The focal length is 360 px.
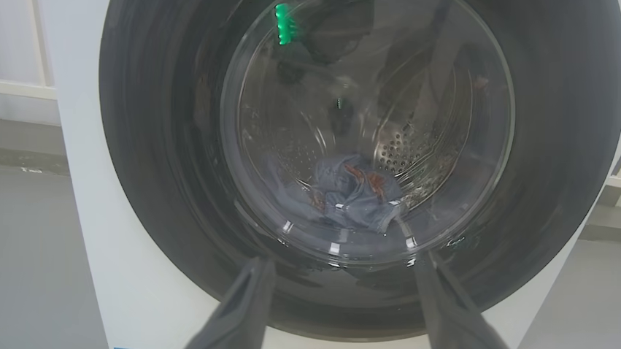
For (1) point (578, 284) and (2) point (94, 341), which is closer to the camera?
(2) point (94, 341)

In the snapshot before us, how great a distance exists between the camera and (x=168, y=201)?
37.9 cm

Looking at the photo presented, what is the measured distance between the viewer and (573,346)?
74.6 centimetres

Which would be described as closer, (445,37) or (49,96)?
(445,37)

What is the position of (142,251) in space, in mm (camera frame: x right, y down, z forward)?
(-196, 92, 433)

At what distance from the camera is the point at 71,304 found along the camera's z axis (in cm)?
74.0

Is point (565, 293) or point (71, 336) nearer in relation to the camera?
point (71, 336)

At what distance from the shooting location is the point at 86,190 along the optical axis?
16.07 inches

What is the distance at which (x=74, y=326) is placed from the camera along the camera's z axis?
68.7 cm

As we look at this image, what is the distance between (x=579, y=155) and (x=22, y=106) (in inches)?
63.78

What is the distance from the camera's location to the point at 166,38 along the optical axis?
1.087 feet

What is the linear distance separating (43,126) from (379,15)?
145.7 cm

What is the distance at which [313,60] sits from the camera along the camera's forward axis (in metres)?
0.379

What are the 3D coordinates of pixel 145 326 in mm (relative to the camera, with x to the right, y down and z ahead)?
(-219, 203, 476)

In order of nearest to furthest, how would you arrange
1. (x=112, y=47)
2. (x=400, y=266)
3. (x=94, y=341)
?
(x=112, y=47) → (x=400, y=266) → (x=94, y=341)

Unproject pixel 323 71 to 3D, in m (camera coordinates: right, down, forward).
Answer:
(0.016, -0.105, 0.386)

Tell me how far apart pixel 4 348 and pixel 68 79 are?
1.842ft

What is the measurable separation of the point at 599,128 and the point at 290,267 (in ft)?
1.167

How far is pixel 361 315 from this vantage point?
0.414m

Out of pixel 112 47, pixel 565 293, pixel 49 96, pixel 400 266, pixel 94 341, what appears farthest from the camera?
pixel 49 96

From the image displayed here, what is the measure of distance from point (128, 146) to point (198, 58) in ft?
0.345

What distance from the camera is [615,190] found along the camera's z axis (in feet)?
4.591

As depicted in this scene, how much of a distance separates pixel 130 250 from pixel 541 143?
0.471 m
